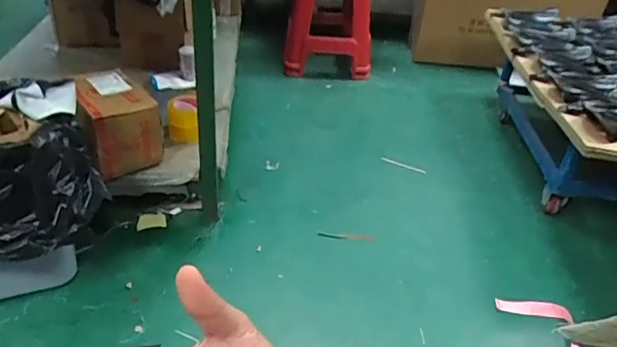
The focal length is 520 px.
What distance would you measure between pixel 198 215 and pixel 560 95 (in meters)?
0.986

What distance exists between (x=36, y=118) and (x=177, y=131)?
0.474 metres

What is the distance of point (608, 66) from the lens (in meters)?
1.455

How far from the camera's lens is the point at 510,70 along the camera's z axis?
1624mm

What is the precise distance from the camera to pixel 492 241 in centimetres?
135.9

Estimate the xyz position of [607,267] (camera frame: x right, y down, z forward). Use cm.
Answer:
(75.6, 23.8, 130.6)

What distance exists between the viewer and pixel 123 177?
4.108 ft

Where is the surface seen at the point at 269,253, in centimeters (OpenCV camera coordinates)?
(-9.3, 19.5, 124.8)

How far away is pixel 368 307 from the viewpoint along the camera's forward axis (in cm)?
121.6

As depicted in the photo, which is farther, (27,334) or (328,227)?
(328,227)

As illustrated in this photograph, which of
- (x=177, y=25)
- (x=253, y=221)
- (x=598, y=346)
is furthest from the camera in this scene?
(x=177, y=25)

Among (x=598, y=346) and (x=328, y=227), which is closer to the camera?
(x=598, y=346)

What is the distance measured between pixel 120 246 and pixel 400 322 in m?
0.710

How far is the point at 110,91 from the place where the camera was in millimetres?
1277

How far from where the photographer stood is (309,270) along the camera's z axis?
1.251m

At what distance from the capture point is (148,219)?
136.3 centimetres

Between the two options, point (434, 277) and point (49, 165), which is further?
point (434, 277)

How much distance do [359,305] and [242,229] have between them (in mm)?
351

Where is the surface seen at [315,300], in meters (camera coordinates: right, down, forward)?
(0.016, 0.299, 1.216)

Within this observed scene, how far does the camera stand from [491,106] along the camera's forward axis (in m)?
1.833

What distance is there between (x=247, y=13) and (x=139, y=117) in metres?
1.421

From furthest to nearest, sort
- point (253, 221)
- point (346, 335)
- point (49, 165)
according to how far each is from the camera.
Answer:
point (253, 221)
point (346, 335)
point (49, 165)

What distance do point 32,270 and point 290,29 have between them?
4.635 feet
